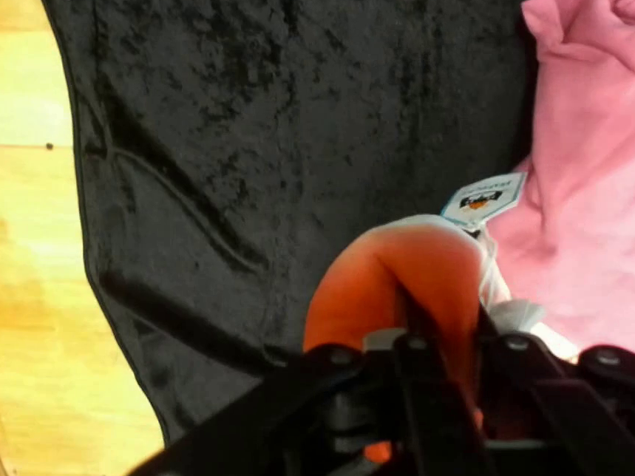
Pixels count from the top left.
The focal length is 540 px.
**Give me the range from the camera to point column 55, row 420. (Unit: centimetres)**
Its depth is about 48.2 centimetres.

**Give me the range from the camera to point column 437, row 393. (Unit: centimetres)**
Its depth is about 9.9 centimetres.

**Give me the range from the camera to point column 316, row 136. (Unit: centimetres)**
Its depth is about 36.4 centimetres.

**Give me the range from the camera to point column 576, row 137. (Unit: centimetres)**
Its depth is about 27.5 centimetres.

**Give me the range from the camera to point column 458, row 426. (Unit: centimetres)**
Its depth is about 8.9 centimetres.

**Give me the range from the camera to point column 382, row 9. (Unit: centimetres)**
Its depth is about 33.3 centimetres.

